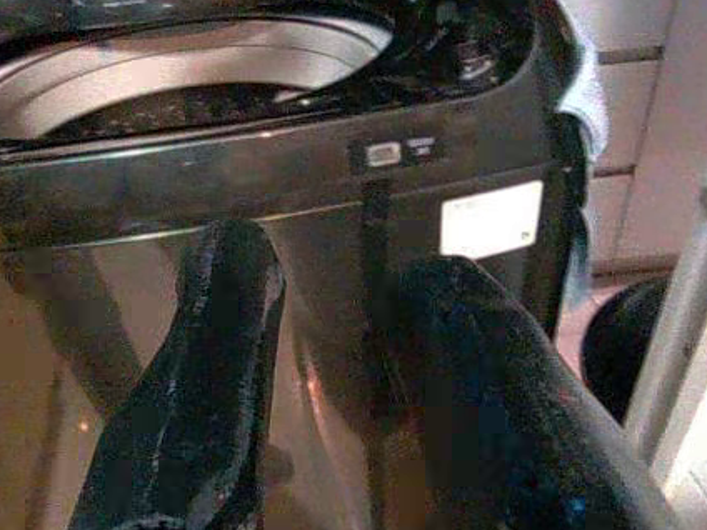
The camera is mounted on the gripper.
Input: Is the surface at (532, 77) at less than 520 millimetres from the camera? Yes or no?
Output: yes
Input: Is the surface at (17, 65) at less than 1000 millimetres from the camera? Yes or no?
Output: yes
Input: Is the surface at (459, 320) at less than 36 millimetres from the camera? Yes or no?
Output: no
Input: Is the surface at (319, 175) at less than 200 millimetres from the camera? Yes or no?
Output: no
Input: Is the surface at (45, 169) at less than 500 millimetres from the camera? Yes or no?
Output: yes
